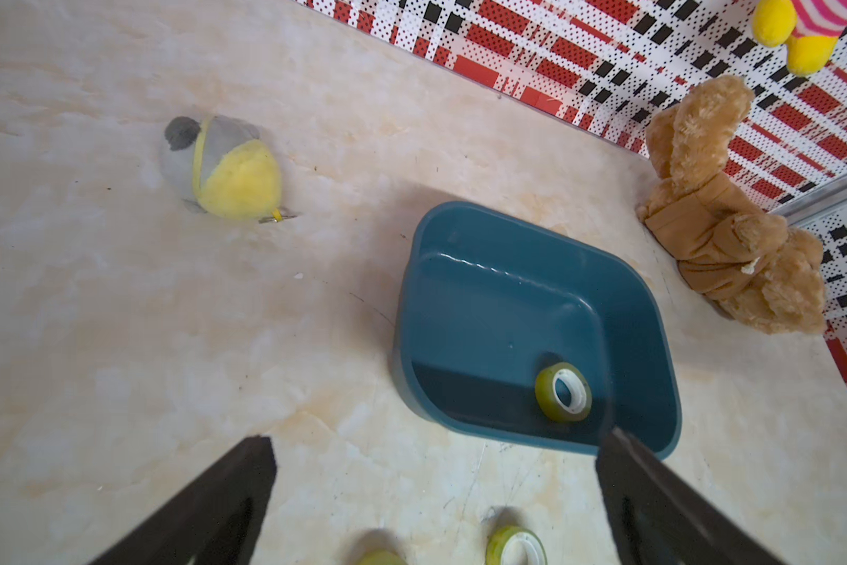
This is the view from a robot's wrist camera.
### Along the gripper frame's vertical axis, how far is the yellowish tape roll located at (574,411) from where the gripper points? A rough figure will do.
161 millimeters down

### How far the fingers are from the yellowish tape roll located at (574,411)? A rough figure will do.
251 millimeters

